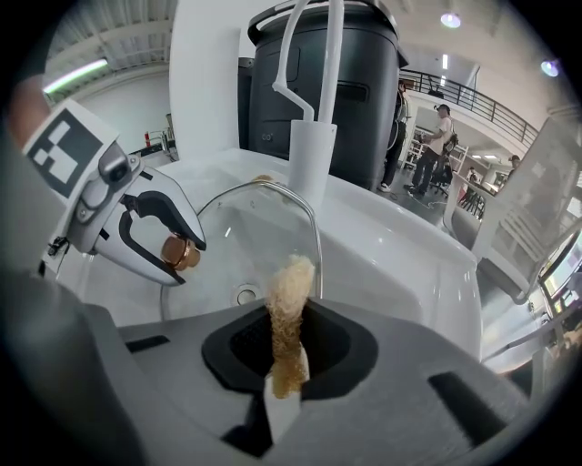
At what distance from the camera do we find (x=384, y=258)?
13.9cm

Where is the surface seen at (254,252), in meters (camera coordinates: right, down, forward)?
(-0.090, 0.058, 0.296)

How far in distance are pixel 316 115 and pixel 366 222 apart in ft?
1.201

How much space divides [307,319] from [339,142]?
44.0 cm

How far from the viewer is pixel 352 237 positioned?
0.160 m

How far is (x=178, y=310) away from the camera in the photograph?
0.204 metres

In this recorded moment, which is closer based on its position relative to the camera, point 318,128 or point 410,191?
point 318,128

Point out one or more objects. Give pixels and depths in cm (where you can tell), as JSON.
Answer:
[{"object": "drain", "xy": [243, 293], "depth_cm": 25.8}, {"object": "knob", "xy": [177, 253], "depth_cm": 11.6}, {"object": "lid", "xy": [268, 224], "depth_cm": 24.2}, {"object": "dark round bin", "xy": [318, 82]}, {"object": "white faucet", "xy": [309, 109], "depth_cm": 13.7}]

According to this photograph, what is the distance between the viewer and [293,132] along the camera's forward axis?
0.145m

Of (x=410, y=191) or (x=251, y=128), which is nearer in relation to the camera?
(x=251, y=128)

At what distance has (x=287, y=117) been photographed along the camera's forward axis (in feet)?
1.274

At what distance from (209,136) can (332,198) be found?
0.519 metres

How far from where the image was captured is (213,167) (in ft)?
1.264

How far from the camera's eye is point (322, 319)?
0.236 feet

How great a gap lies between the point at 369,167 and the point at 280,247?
0.379m

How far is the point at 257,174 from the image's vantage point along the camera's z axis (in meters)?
0.302

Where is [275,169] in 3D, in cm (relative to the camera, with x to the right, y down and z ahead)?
(-4.5, -13.5, 30.8)

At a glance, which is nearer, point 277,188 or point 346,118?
point 277,188
